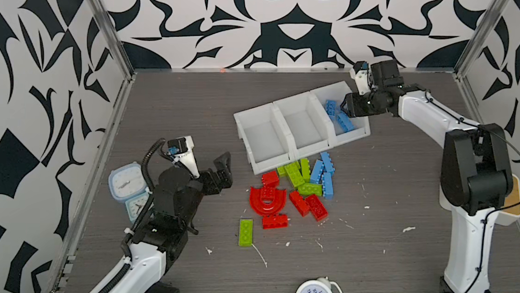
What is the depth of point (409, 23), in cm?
115.7
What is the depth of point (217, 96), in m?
1.215
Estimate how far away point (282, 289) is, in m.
0.801
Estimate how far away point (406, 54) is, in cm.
124.7
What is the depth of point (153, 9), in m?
1.096
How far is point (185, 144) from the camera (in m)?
0.743
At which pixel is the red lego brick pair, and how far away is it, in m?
(311, 204), 0.912 m
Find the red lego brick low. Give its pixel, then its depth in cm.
(279, 220), 88.8 cm
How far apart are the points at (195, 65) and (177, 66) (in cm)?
6.9
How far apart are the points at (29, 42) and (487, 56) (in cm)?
130.4
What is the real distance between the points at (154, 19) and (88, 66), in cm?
24.5
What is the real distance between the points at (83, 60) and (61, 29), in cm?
11.7
